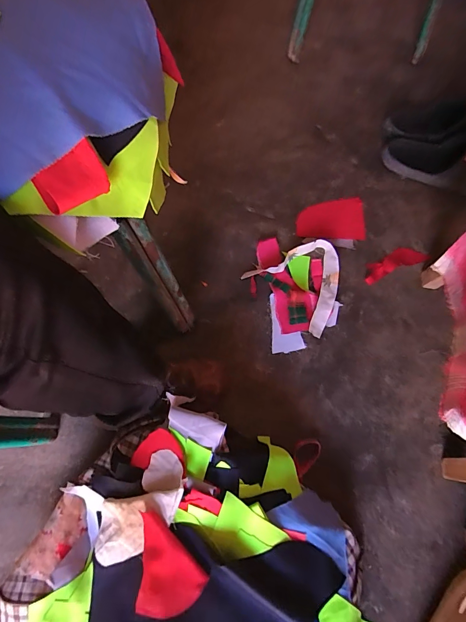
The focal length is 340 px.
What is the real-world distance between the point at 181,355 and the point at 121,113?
0.408 m

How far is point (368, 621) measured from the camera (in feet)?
1.650

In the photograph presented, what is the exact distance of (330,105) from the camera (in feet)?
2.716

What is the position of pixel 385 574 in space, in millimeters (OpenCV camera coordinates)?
(235, 406, 522)

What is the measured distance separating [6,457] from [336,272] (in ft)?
2.233

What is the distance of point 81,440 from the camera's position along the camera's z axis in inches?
23.14

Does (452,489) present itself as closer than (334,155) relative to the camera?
Yes

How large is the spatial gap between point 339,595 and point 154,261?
509mm

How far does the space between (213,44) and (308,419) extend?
1112 mm

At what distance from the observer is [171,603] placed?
0.434 m

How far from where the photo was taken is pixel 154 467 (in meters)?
0.485

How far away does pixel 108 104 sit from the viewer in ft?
0.894

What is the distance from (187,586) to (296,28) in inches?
46.50

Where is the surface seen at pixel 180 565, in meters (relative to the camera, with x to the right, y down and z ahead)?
(-0.068, 0.328, 0.437)

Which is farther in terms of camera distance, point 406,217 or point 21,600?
point 406,217

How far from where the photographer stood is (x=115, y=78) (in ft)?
0.924

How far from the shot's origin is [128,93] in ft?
0.943

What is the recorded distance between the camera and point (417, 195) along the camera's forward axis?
29.83 inches

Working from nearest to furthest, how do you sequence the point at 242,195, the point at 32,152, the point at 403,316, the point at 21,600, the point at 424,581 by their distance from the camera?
1. the point at 32,152
2. the point at 21,600
3. the point at 424,581
4. the point at 403,316
5. the point at 242,195

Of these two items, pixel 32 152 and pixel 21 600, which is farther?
pixel 21 600

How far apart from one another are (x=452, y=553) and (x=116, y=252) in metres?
0.781

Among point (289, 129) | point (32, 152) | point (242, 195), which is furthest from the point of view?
point (289, 129)

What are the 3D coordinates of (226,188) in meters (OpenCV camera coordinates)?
(-0.015, -0.277, 0.763)
